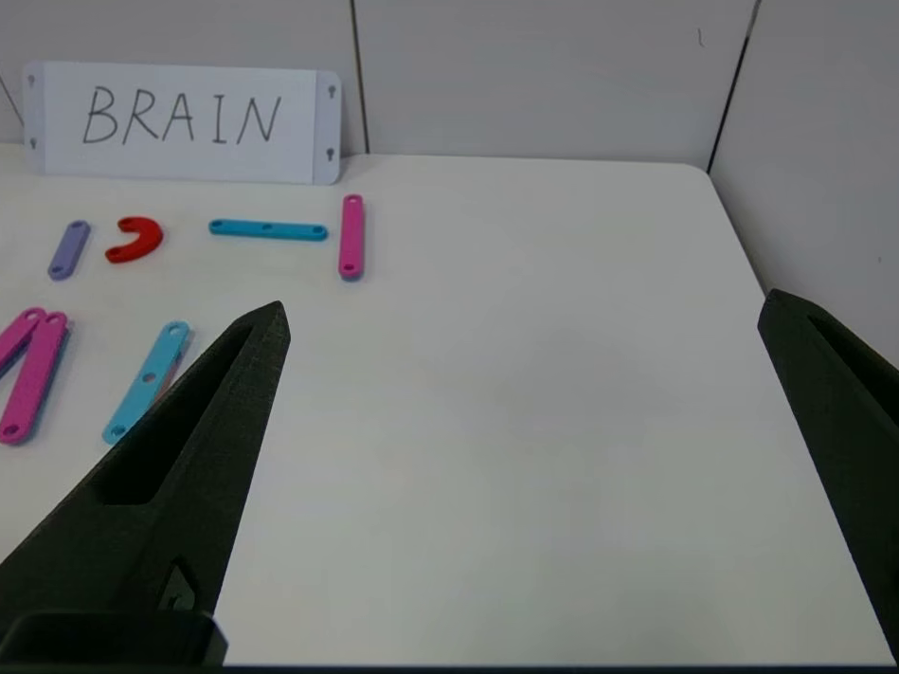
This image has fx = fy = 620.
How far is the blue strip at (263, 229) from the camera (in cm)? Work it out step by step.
Real span ≈ 11.6 cm
Edge pixels: (208, 226), (327, 233)
Span in pixels = √((327 − 208)² + (233 − 226)²) = 119 px
Depth = focal length × real span / span in pixels = 620 × 11.6 / 119 = 60.4 cm
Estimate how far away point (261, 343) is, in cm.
11.2
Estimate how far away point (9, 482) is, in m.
0.395
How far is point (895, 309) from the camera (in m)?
0.423
